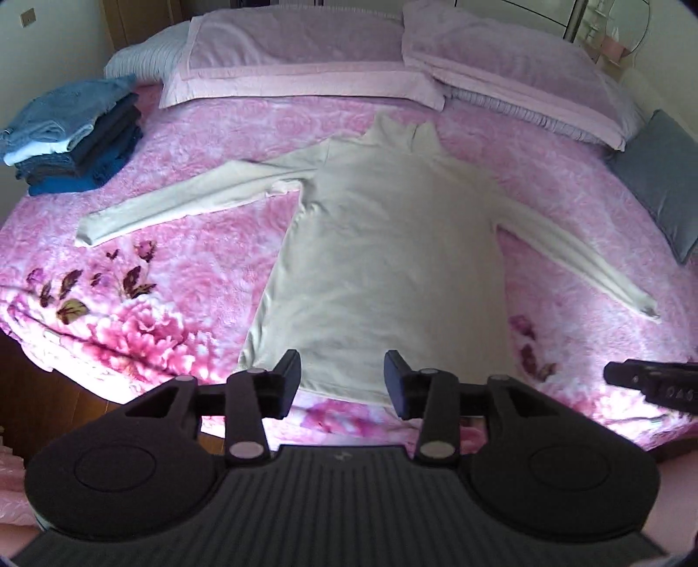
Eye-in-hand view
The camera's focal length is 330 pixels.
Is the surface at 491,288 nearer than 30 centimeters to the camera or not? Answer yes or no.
no
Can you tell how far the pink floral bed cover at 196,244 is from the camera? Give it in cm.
47.8
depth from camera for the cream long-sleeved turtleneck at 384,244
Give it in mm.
498
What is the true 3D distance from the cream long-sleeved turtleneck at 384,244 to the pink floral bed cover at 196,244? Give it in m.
0.302
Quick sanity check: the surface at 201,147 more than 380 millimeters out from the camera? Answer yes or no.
yes
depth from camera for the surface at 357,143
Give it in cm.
64.7
